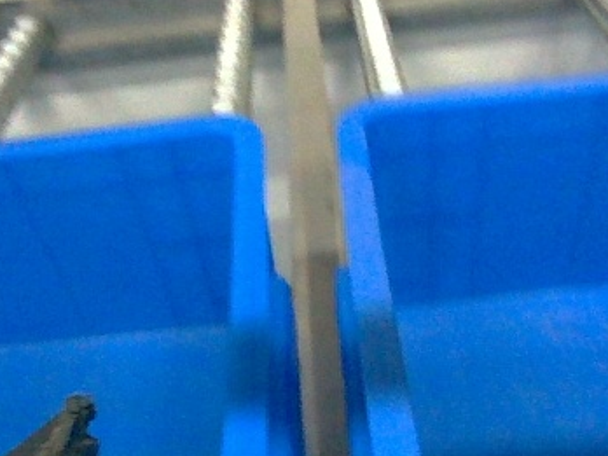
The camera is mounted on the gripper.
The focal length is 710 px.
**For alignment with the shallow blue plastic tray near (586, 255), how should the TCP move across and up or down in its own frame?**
163 mm to the right, 144 mm down

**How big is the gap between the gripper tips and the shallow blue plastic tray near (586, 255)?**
392 mm

